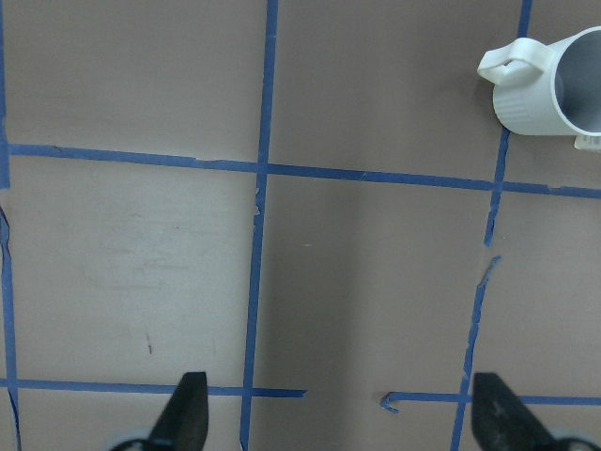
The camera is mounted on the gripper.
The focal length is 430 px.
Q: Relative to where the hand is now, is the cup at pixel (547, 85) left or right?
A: right
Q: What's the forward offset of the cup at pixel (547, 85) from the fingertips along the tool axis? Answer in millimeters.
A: 208 millimeters
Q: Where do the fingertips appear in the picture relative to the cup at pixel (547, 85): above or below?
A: below
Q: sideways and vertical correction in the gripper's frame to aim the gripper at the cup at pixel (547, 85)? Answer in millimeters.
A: right 187 millimeters, up 152 millimeters
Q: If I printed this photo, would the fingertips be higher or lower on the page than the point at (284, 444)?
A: higher
